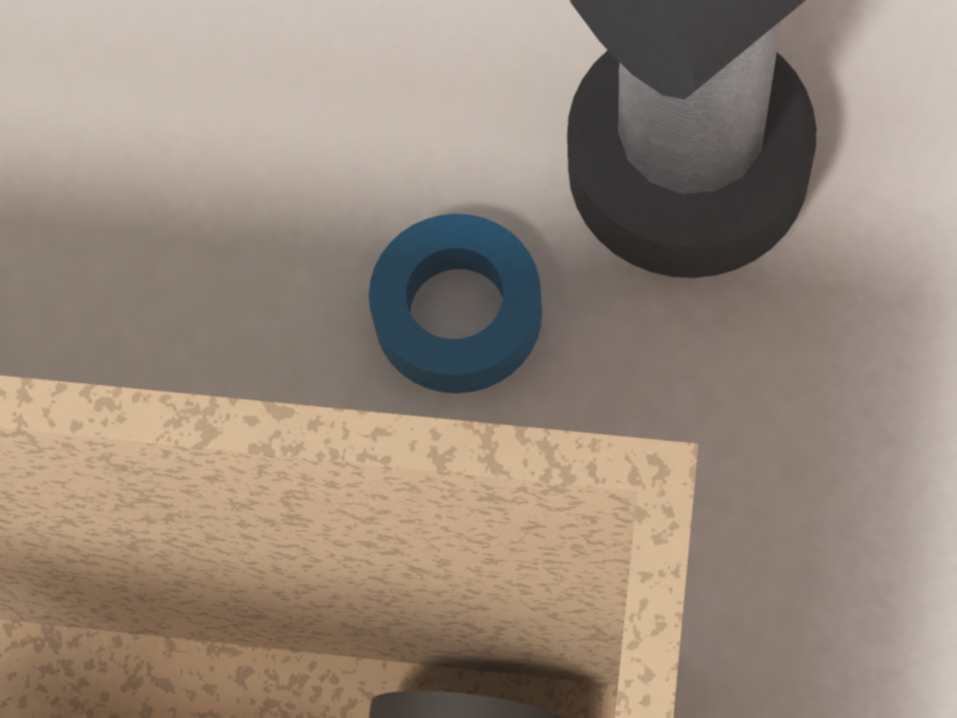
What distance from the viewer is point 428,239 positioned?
78.1 cm

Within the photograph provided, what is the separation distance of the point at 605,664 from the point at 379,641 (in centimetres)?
6.9

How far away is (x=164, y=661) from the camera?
0.75m

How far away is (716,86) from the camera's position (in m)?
0.69

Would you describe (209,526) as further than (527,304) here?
No

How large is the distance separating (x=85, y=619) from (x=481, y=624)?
0.14m

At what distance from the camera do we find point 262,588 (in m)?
0.68

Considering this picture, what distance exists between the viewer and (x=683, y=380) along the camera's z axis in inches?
30.73

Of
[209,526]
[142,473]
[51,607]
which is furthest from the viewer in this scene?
[51,607]

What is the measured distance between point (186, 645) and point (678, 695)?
0.16 metres

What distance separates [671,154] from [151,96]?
0.642 feet

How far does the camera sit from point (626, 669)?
0.53 meters

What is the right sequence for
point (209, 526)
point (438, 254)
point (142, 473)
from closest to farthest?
point (142, 473)
point (209, 526)
point (438, 254)

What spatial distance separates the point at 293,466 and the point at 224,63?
30.6 cm

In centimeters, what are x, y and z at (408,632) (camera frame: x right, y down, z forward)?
(-2.1, 8.2, 70.8)

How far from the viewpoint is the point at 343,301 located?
79.6 cm

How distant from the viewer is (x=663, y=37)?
637 millimetres

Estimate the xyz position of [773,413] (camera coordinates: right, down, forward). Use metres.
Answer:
(0.097, 0.018, 0.775)

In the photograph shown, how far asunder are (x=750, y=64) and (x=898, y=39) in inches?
5.84

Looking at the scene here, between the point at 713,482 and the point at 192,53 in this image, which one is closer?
the point at 713,482

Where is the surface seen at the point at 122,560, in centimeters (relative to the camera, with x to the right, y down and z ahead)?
(-10.0, 5.7, 66.4)

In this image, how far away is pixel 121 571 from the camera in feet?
2.22
